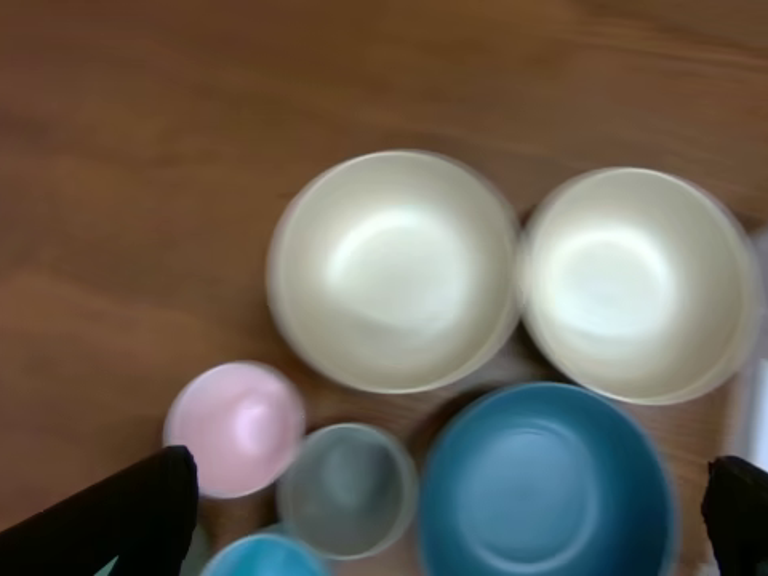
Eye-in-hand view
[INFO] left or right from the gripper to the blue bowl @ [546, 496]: Right.
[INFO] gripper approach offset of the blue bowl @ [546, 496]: 21.4 centimeters.
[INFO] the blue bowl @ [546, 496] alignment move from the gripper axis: Right 6.9 centimeters / down 24.2 centimeters.
